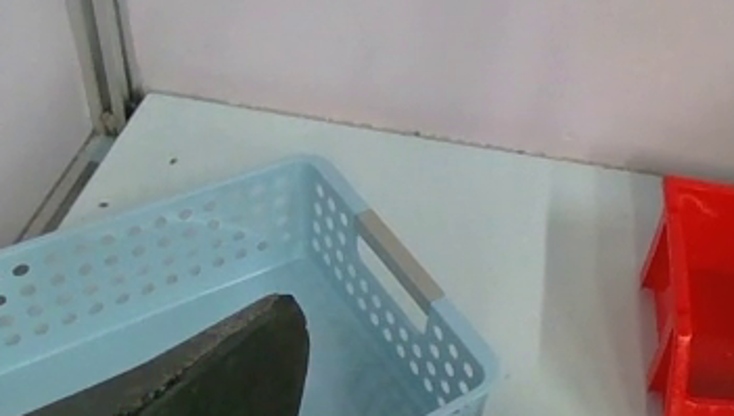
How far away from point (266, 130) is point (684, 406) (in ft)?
1.303

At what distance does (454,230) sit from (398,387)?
0.150 metres

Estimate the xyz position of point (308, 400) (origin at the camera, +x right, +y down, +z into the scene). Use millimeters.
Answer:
(-32, 113, 552)

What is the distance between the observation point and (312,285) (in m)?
0.617

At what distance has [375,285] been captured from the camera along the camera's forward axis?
0.555m

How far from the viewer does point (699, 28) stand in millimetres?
634

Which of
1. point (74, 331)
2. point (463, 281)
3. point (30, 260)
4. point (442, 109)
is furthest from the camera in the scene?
point (442, 109)

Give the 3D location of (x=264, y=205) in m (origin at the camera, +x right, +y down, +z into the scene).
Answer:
(-0.061, -0.001, 0.597)

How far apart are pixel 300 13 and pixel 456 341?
1.058ft

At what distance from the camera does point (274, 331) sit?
0.141 m

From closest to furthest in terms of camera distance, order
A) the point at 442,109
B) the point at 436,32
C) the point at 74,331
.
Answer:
the point at 74,331 → the point at 436,32 → the point at 442,109

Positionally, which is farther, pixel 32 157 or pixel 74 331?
pixel 32 157

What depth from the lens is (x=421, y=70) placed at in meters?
0.710

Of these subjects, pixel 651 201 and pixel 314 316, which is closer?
pixel 314 316

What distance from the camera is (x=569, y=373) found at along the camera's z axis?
0.570m

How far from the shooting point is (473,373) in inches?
18.87

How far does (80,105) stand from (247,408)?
0.677 metres

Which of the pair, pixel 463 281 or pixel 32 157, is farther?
pixel 32 157

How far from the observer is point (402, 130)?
75.1 cm

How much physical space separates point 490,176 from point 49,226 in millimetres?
322

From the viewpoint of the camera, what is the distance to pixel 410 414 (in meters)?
0.543

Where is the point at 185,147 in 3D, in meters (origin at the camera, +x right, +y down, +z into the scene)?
(-0.132, -0.046, 0.724)

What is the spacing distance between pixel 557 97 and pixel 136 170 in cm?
31.6
